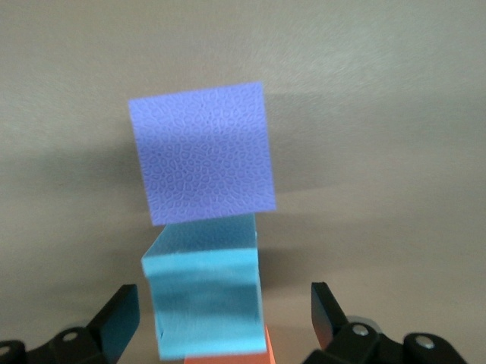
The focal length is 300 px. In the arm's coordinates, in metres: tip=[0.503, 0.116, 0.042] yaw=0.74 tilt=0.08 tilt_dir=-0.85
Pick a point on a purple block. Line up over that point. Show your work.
Purple block: at (201, 154)
Going straight down, the gripper lands at: (225, 290)
Gap right in the picture ≈ -0.008 m
Gap up in the picture ≈ 0.078 m
Picture right, in the arm's axes = (cos(yaw), sin(yaw)) = (cos(0.74), sin(0.74)) = (0.738, 0.674)
Picture up, in the arm's axes = (-sin(yaw), cos(yaw)) = (-0.674, 0.738)
Move = gap right * picture right + gap up * picture up = -0.008 * (0.738, 0.674) + 0.078 * (-0.674, 0.738) = (-0.058, 0.052) m
New position = tip + move = (0.503, 0.116) + (-0.058, 0.052) = (0.445, 0.168) m
Distance to move = sqrt((-0.058)^2 + 0.052^2) = 0.078 m
Lined up to begin with (within 0.02 m)? 0.078 >= 0.02, so no
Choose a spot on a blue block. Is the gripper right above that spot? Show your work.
Blue block: at (206, 304)
Going straight down, the gripper lands at: (225, 290)
Gap right in the picture ≈ -0.006 m
Gap up in the picture ≈ 0.015 m (as if seen from straight overhead; perspective puts the point's pixel below the landing spot)
Picture right, in the arm's axes = (cos(yaw), sin(yaw)) = (cos(0.74), sin(0.74)) = (0.738, 0.674)
Picture up, in the arm's axes = (-sin(yaw), cos(yaw)) = (-0.674, 0.738)
Move = gap right * picture right + gap up * picture up = -0.006 * (0.738, 0.674) + 0.015 * (-0.674, 0.738) = (-0.015, 0.007) m
New position = tip + move = (0.503, 0.116) + (-0.015, 0.007) = (0.488, 0.123) m
Distance to move = sqrt((-0.015)^2 + 0.007^2) = 0.017 m
Lined up (within 0.02 m)? 0.017 < 0.02, so yes
